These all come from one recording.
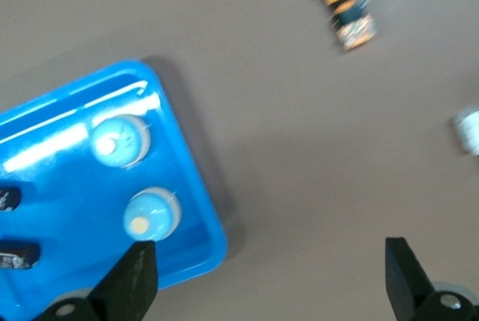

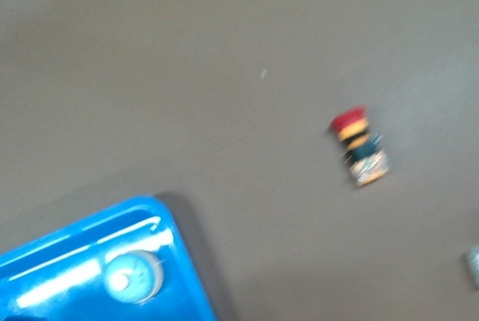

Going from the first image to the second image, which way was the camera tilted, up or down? up
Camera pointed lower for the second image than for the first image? no
